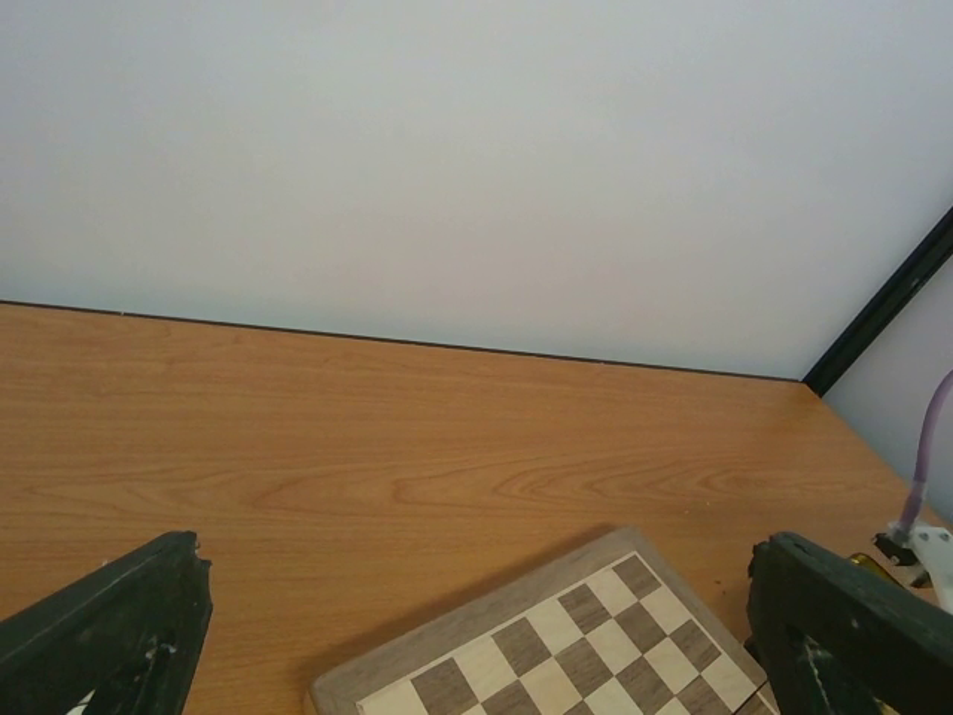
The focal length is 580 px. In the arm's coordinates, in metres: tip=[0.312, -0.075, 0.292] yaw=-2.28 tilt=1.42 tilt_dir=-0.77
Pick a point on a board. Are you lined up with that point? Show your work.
Board: pixel (600, 633)
Spot straight below the gripper: below the image
Error right in the image ≈ 0.173 m
Error up in the image ≈ 0.162 m
Image right, in the arm's axes = (cos(yaw), sin(yaw)) = (cos(-2.28), sin(-2.28)) = (-0.651, -0.759)
Image up, in the arm's axes = (-sin(yaw), cos(yaw)) = (0.759, -0.651)
Move = error right * image right + error up * image up = 0.173 * (-0.651, -0.759) + 0.162 * (0.759, -0.651) = (0.010, -0.237) m
Target = tip + move = (0.312, -0.075) + (0.010, -0.237) = (0.322, -0.312) m
Distance to move = sqrt(0.010^2 + (-0.237)^2) = 0.237 m
Lined up (within 0.02 m)? 0.237 >= 0.02, so no
